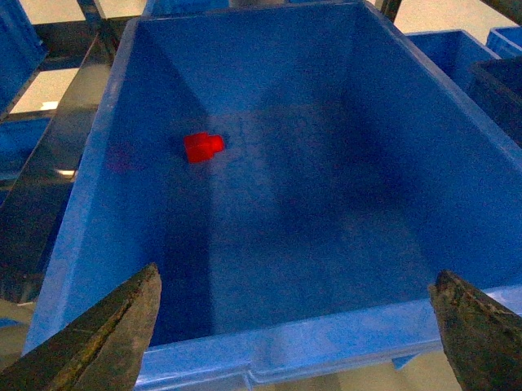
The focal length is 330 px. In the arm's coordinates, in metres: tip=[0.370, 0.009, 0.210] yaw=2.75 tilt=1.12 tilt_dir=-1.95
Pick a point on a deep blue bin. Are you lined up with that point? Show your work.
Deep blue bin: at (325, 342)
Spot straight below the gripper: (288, 332)
Error right in the picture ≈ 0.019 m
Error up in the picture ≈ -0.004 m
Picture right, in the arm's axes = (cos(yaw), sin(yaw)) = (cos(2.75), sin(2.75)) = (-0.924, 0.382)
Picture up, in the arm's axes = (-sin(yaw), cos(yaw)) = (-0.382, -0.924)
Move = error right × picture right + error up × picture up = 0.019 × (-0.924, 0.382) + (-0.004) × (-0.382, -0.924) = (-0.016, 0.011) m
Target = tip + move = (0.370, 0.009) + (-0.016, 0.011) = (0.354, 0.020) m
Length of the move = √((-0.016)² + 0.011²) = 0.019 m
Lined up (within 0.02 m)? 0.019 < 0.02, so yes
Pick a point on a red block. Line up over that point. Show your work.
Red block: at (202, 147)
Spot straight below the gripper: (288, 332)
Error right in the picture ≈ -0.121 m
Error up in the picture ≈ 0.308 m
Picture right, in the arm's axes = (cos(yaw), sin(yaw)) = (cos(2.75), sin(2.75)) = (-0.924, 0.382)
Picture up, in the arm's axes = (-sin(yaw), cos(yaw)) = (-0.382, -0.924)
Move = error right × picture right + error up × picture up = -0.121 × (-0.924, 0.382) + 0.308 × (-0.382, -0.924) = (-0.006, -0.331) m
Target = tip + move = (0.370, 0.009) + (-0.006, -0.331) = (0.364, -0.322) m
Length of the move = √((-0.006)² + (-0.331)²) = 0.331 m
Lined up already (within 0.02 m)? 0.331 ≥ 0.02, so no
